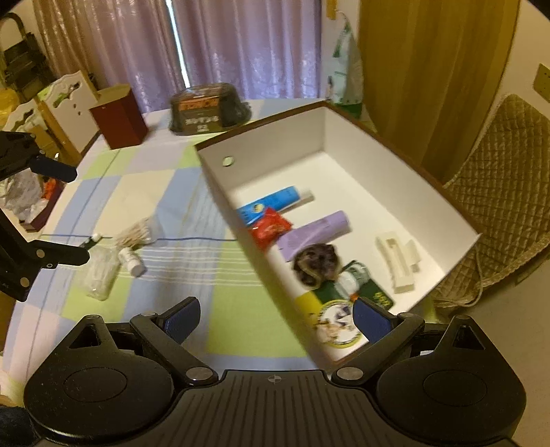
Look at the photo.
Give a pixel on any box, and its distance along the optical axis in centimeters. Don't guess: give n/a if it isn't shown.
(271, 144), 43.1 cm
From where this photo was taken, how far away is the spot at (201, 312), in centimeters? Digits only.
33.7
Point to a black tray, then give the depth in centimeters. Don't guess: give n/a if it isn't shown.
n/a
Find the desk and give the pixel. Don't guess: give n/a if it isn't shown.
(144, 185)
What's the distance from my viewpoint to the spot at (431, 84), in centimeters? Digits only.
55.1
